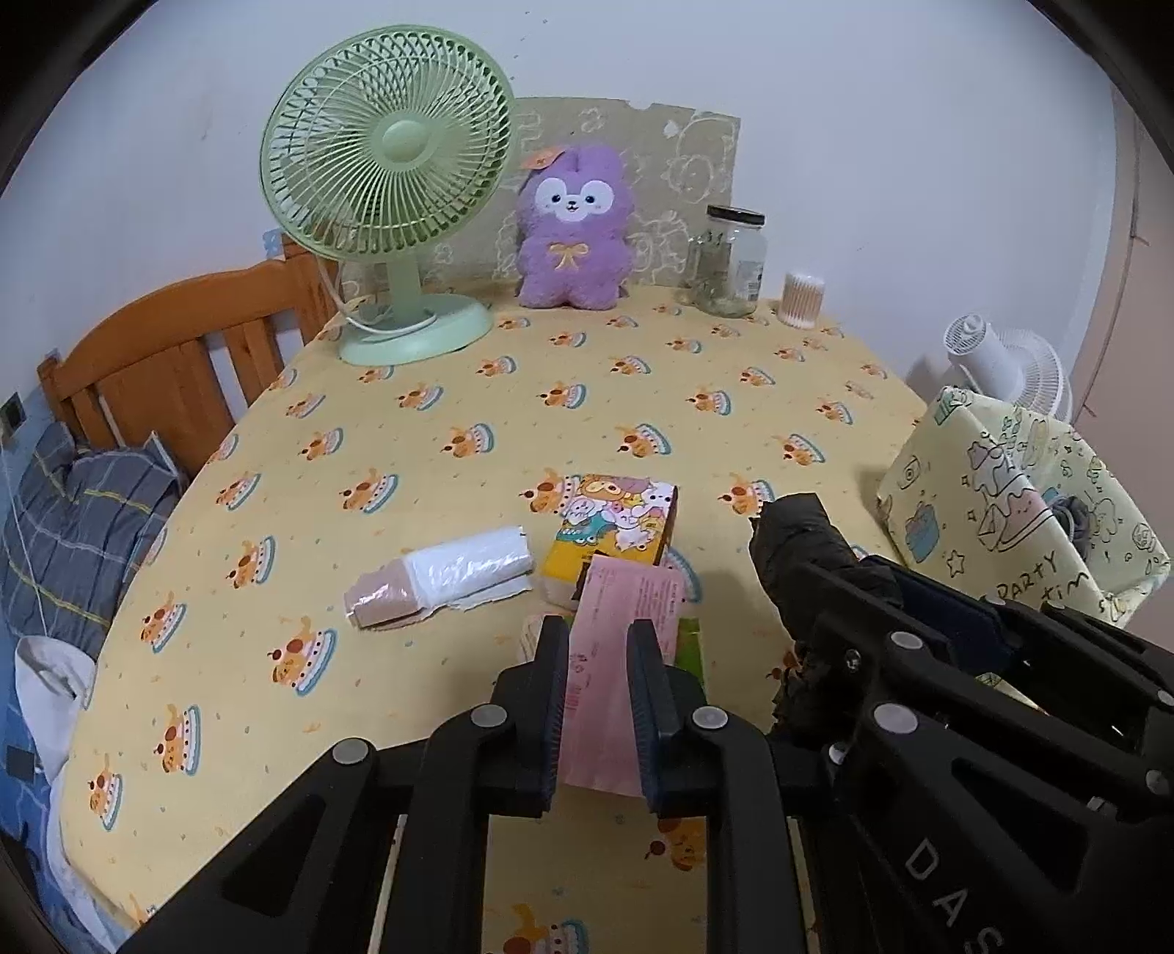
(1) In the camera's view, should the gripper head right or left to get from the green fan at pixel <388, 169> to the cartoon-printed tissue pack at pixel <616, 525>?
Solution: right
(2) Asked which side of the cartoon-printed tissue pack at pixel <616, 525> the green fan at pixel <388, 169> is on, which answer would be a lie, left or right?
Solution: right
(3) Suppose both were swapped for identical balls at the same spots. Which ball would appear tinier, the purple plush toy at pixel <573, 227> or the cartoon-printed tissue pack at pixel <616, 525>?
Solution: the purple plush toy
(4) If the white wrapped roll at pixel <447, 577> and the purple plush toy at pixel <573, 227> were moved into a crowded drawer, which would need the larger clear patch, the purple plush toy at pixel <573, 227> or the white wrapped roll at pixel <447, 577>?
Solution: the purple plush toy
